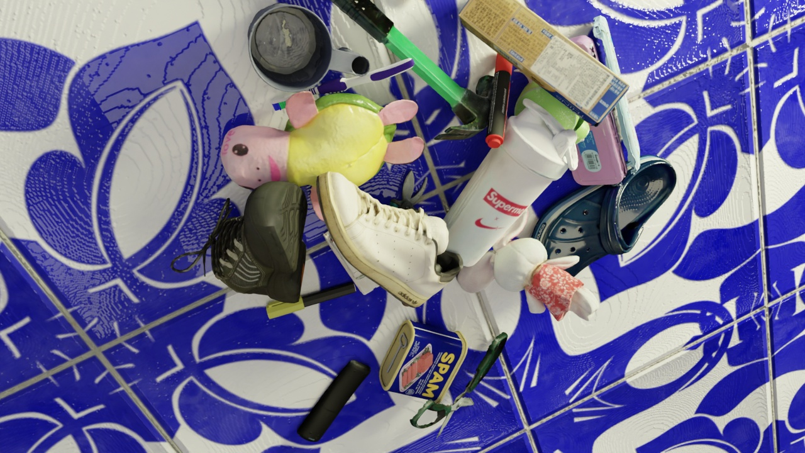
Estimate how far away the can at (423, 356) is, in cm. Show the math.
Edge pixels: (385, 354), (458, 370)
Real size across the line of sight ≈ 11.3 cm
Size in pixels = √((458 − 385)² + (370 − 354)²) = 75 px
Focal length ≈ 580 px
Depth = focal length × real size / size in pixels = 580 × 11.3 / 75 = 87.4 cm
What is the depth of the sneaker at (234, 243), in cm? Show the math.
Edge pixels: (172, 261), (305, 261)
Real size across the line of sight ≈ 15.4 cm
Size in pixels = 305 − 172 = 133 px
Depth = focal length × real size / size in pixels = 580 × 15.4 / 133 = 67.2 cm
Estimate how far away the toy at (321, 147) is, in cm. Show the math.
Edge pixels: (219, 151), (424, 143)
Real size across the line of sight ≈ 24.2 cm
Size in pixels = √((424 − 219)² + (151 − 143)²) = 205 px
Depth = focal length × real size / size in pixels = 580 × 24.2 / 205 = 68.5 cm
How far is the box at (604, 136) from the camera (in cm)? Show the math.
Edge pixels: (606, 18), (606, 184)
Real size across the line of sight ≈ 22.6 cm
Size in pixels = 184 − 18 = 166 px
Depth = focal length × real size / size in pixels = 580 × 22.6 / 166 = 79.0 cm
